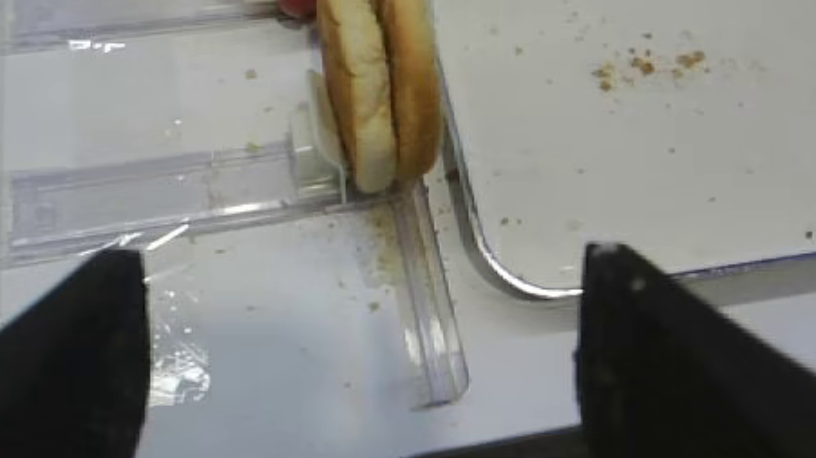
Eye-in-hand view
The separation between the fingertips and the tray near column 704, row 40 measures 35.4 centimeters.
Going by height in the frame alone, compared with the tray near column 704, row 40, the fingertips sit lower.
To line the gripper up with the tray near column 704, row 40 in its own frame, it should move 16.9 centimeters to the right and 5.9 centimeters down.
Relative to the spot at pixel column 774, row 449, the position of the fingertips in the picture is higher.
